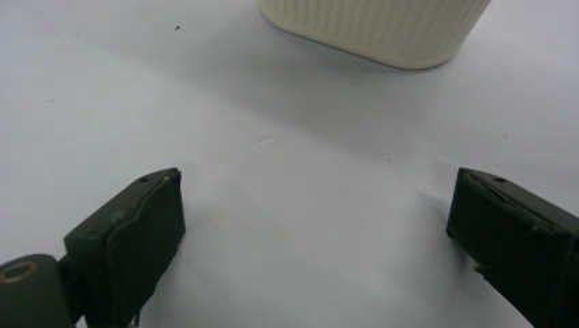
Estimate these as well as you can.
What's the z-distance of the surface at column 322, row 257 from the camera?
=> 0.095 meters
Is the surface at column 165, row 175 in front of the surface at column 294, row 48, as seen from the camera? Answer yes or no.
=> yes
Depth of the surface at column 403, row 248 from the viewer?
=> 0.096 meters
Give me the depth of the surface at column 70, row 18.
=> 0.146 meters
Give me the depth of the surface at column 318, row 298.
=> 0.090 meters
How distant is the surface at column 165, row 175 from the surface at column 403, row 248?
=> 0.076 meters
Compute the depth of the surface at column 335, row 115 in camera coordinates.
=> 0.119 meters
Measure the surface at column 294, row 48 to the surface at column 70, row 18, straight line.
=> 0.113 meters
